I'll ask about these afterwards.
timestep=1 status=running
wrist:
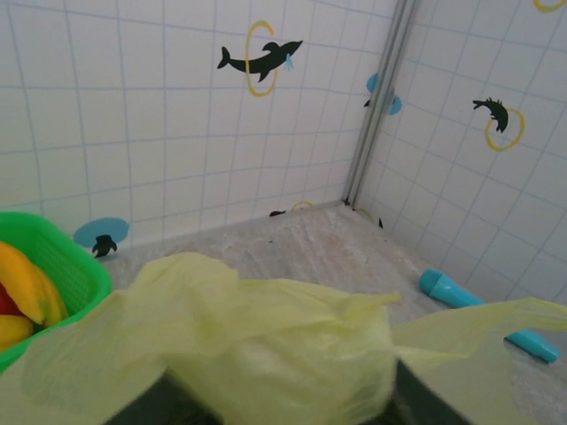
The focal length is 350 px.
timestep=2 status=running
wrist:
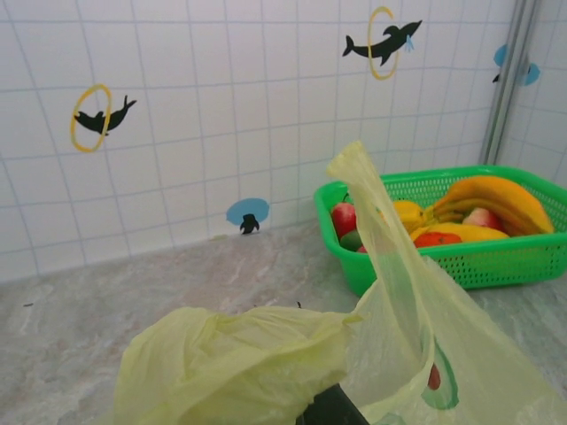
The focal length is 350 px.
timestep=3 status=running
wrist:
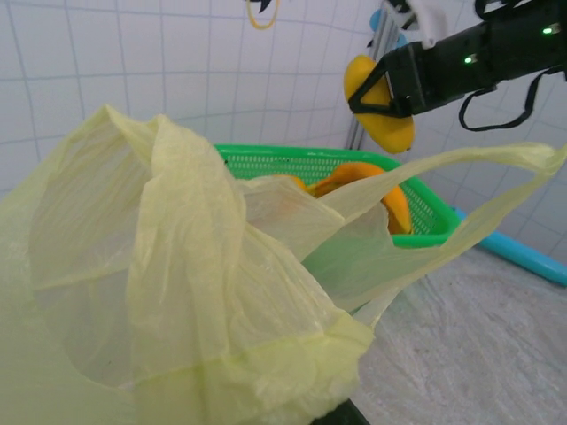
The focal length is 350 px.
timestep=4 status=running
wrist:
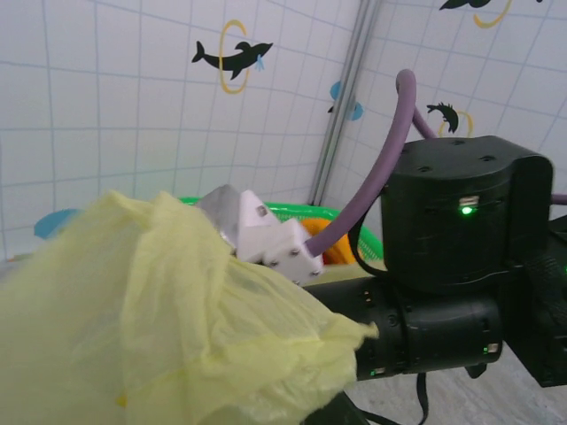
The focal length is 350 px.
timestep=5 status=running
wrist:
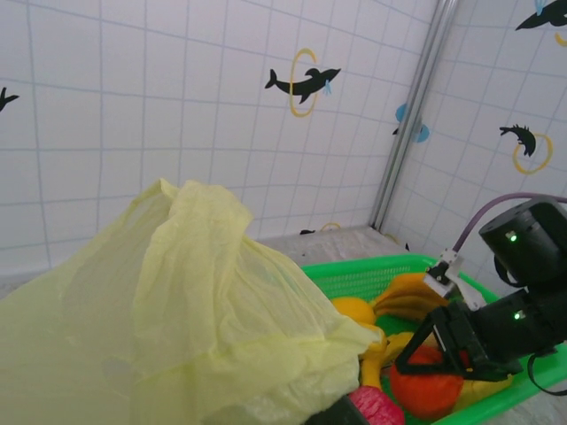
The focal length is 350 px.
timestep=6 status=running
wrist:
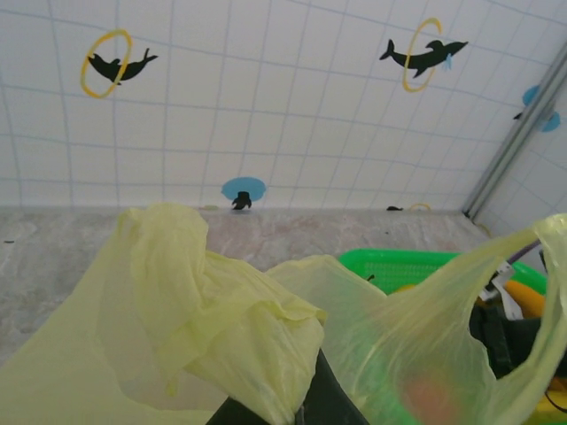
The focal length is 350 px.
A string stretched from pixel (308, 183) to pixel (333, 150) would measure 8.8 cm.
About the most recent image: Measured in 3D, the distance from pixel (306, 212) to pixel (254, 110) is 25.3 cm.
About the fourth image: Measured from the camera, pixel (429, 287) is 16.3 cm away.
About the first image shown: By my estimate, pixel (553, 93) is 59.4 cm from the camera.
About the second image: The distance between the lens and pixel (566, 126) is 72.0 cm.
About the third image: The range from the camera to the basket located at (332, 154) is 63.2 cm.
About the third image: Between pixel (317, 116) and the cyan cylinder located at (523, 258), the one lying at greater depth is pixel (317, 116).
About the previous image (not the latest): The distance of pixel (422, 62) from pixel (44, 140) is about 80.1 cm.
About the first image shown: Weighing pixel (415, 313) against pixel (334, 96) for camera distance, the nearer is pixel (415, 313).
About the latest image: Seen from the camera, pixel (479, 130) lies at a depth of 79.2 cm.
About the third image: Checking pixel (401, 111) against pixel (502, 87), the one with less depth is pixel (401, 111).
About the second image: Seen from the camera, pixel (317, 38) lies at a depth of 61.7 cm.
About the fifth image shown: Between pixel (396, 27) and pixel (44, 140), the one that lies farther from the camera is pixel (396, 27).
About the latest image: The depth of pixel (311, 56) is 58.0 cm.
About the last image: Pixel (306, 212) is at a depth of 75.6 cm.
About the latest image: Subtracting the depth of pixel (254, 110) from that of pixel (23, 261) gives -13.1 cm.
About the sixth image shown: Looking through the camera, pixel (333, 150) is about 70.7 cm away.
